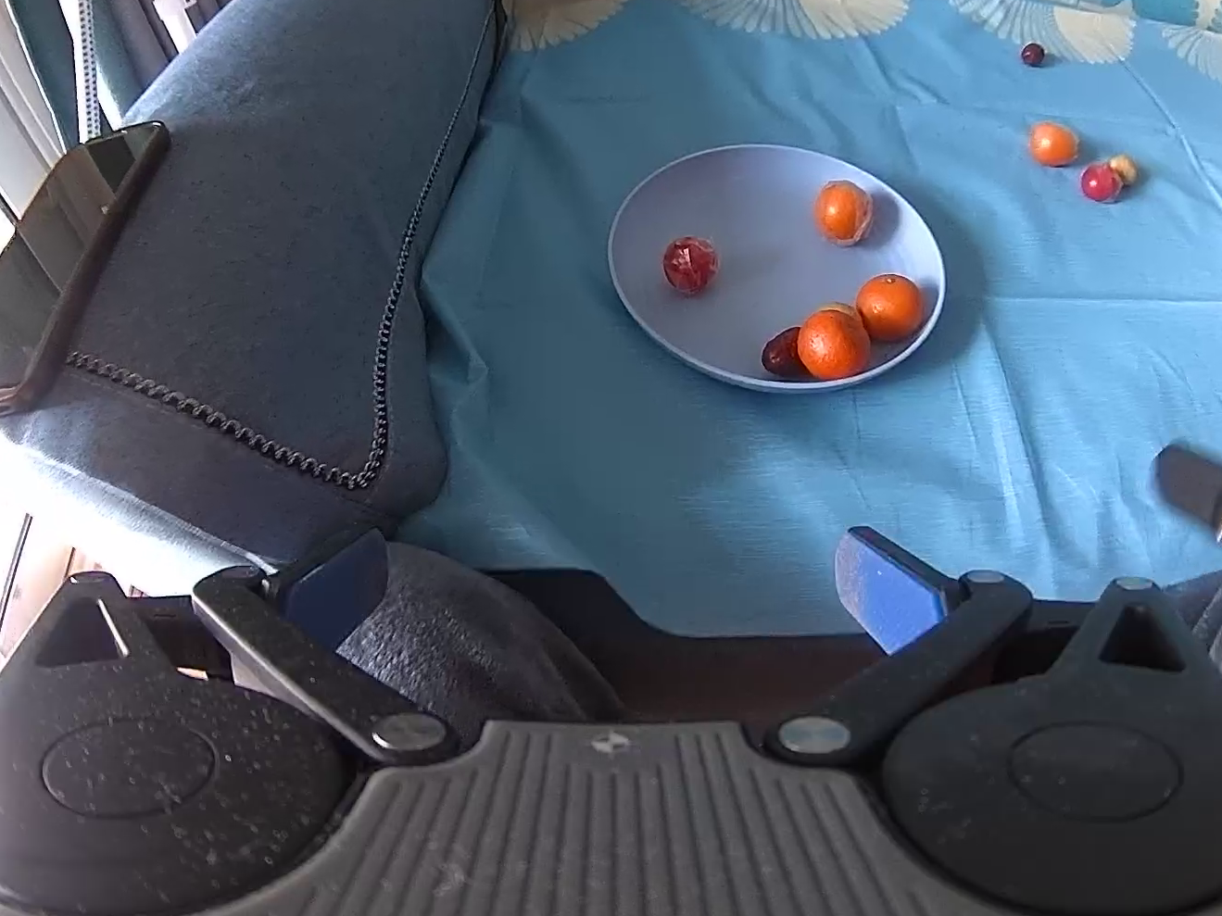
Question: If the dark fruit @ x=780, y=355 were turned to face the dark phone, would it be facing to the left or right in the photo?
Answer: left

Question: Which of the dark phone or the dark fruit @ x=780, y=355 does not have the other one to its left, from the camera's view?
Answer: the dark phone

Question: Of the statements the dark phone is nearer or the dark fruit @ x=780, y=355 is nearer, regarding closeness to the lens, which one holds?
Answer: the dark phone is nearer

